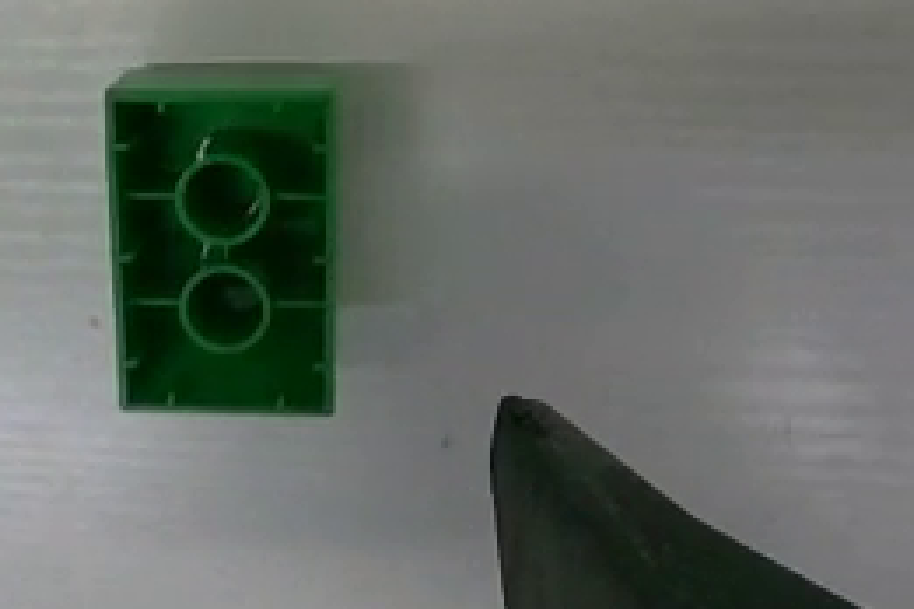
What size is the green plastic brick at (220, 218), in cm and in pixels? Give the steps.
True size: about 4.9 cm
Opposite edges: (220, 68), (220, 411)
Apparent size = 411 - 68 = 343 px
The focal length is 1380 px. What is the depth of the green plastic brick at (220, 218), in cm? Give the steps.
Distance from the camera = focal length * true size / apparent size = 1380 * 4.9 / 343 = 19.7 cm
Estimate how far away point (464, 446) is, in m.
0.22
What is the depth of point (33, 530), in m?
0.23
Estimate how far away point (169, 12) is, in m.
0.21
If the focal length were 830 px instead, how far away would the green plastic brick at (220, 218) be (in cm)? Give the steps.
Distance from the camera = focal length * true size / apparent size = 830 * 4.9 / 343 = 11.9 cm
